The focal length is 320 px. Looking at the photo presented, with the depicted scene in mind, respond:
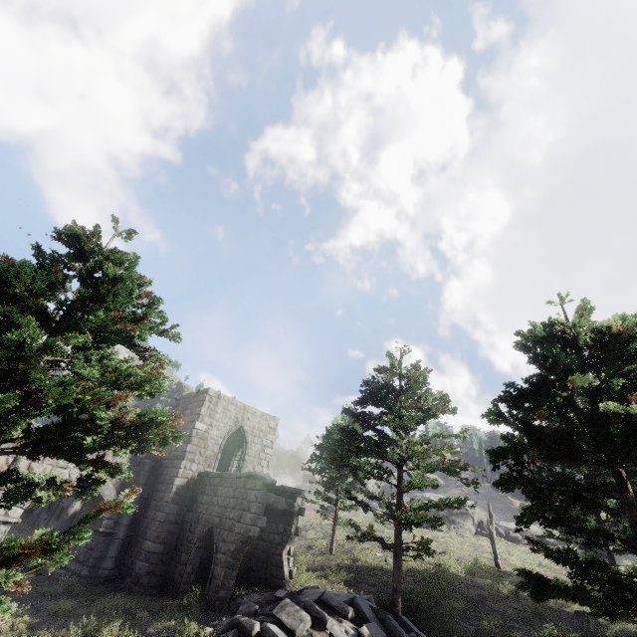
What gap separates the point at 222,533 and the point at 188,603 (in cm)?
269

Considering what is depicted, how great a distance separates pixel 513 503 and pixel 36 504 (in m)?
83.0

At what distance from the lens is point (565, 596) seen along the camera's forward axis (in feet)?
20.4

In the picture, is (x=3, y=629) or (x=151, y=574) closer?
(x=3, y=629)

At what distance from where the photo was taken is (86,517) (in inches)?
216

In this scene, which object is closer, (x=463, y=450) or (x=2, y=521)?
(x=2, y=521)

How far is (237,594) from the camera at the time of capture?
1418 centimetres

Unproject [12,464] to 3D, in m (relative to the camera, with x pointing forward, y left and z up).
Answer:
(13.99, 13.45, -6.41)

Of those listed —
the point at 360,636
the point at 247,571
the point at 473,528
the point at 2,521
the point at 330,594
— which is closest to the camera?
the point at 360,636

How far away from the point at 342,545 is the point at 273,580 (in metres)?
10.1

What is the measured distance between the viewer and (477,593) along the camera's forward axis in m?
16.3

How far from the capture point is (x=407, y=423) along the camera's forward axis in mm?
12930

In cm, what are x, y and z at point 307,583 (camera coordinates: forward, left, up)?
(1563, 56, -1302)

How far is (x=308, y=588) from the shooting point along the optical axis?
1263 centimetres

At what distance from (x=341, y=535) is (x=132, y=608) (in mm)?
17410

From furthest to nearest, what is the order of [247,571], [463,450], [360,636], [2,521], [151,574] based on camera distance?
[463,450], [247,571], [151,574], [2,521], [360,636]

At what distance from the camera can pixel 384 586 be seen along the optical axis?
16297mm

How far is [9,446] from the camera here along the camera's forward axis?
556 inches

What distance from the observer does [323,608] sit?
1102cm

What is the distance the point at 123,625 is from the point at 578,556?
560 inches

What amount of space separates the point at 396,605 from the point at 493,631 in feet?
12.4

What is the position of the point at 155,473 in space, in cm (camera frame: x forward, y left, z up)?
(1856, 948, -902)

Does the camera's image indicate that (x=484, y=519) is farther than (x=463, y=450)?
No
